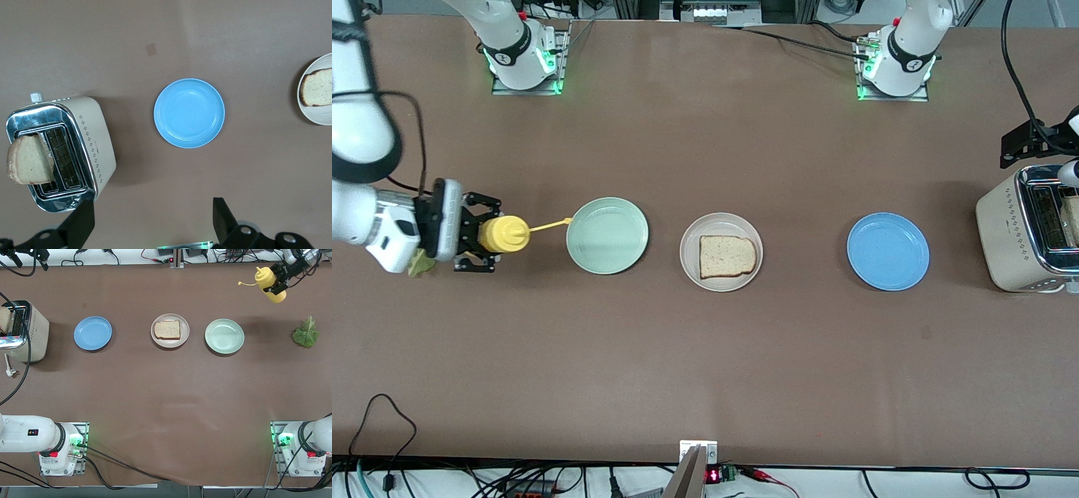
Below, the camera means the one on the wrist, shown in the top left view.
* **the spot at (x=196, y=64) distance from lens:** 55.6 centimeters
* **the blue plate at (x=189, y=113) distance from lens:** 57.8 centimeters
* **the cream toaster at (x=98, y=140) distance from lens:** 50.2 centimeters
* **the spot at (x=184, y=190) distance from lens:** 64.1 centimeters
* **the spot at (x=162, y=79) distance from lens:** 56.5 centimeters
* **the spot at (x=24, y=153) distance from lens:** 39.3 centimeters
